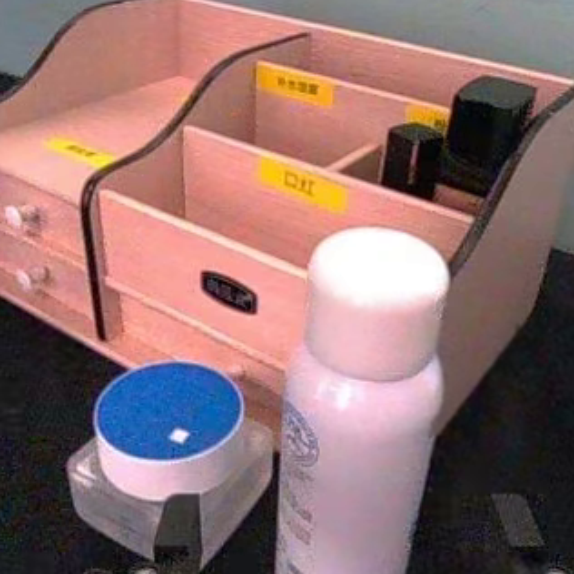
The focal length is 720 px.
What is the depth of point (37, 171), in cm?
35.8
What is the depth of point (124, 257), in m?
0.337
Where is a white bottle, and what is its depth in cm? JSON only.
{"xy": [362, 391], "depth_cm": 18.0}
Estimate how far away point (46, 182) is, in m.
0.350
